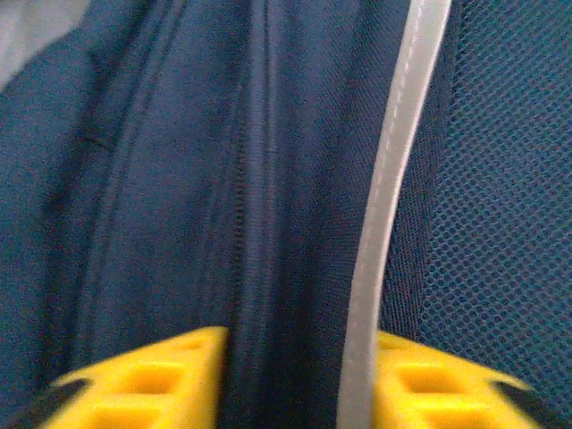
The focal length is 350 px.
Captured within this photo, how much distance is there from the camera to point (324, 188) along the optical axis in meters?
0.09

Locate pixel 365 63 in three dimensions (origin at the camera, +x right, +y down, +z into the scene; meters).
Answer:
(0.019, -0.038, 0.089)

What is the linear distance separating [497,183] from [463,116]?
20mm

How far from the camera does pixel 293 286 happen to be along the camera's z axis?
0.09 metres

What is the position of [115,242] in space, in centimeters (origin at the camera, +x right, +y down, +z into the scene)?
(-5.2, 0.9, 10.4)

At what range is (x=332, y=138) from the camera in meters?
0.09

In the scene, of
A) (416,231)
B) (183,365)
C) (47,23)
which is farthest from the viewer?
(47,23)

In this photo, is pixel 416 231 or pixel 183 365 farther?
pixel 416 231

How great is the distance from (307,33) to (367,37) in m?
0.02

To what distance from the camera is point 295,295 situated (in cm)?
8.7

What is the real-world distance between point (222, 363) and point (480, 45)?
11.0 cm

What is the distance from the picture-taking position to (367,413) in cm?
6.5

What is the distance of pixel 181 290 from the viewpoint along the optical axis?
0.333 ft

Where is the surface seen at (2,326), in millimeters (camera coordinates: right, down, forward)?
(-84, 34, 102)

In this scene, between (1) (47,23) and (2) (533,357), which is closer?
(2) (533,357)

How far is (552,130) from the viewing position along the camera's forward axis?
0.09 meters

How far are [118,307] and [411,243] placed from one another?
0.282 ft

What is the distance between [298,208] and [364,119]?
0.090 feet

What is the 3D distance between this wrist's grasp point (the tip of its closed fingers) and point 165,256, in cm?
4.5

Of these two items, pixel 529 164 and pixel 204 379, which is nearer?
pixel 204 379

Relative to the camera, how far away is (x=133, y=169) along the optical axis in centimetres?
10.6

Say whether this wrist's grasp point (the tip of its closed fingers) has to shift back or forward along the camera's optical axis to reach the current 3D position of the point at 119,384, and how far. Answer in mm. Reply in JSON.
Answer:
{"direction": "back", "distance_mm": 28}

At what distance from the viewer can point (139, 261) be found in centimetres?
10.5

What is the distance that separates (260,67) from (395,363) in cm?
7.2

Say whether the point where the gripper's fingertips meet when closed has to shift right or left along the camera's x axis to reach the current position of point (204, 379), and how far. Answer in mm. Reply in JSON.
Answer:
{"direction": "left", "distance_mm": 17}

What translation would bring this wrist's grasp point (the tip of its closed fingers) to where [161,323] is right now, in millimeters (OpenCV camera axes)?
(-39, -2, 12)

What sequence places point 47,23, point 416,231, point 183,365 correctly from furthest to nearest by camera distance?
1. point 47,23
2. point 416,231
3. point 183,365
